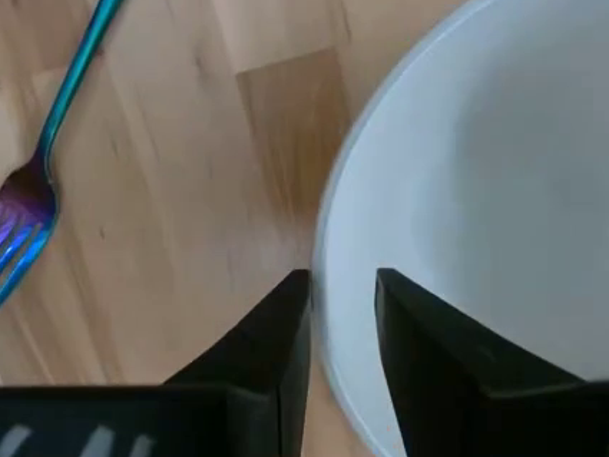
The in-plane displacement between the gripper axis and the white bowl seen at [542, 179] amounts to 7.1 centimeters right and 0.9 centimeters up.
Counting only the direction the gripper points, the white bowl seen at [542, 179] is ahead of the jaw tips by 5.8 centimeters.
